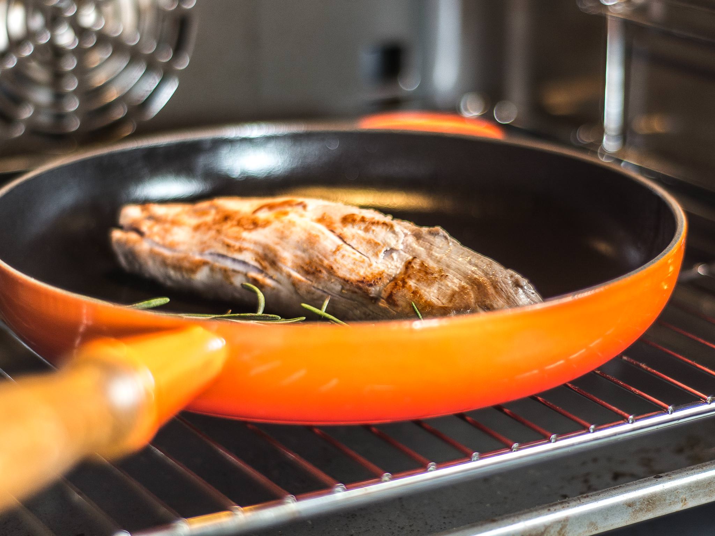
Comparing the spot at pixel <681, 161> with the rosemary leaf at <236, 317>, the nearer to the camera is the rosemary leaf at <236, 317>.
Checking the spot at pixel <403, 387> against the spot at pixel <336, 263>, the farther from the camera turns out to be the spot at pixel <336, 263>.
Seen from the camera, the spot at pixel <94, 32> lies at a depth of 62.0 centimetres.
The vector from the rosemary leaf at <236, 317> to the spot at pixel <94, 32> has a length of 22.3 centimetres.
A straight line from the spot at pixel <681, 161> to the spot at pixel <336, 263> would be 28.7 centimetres long.
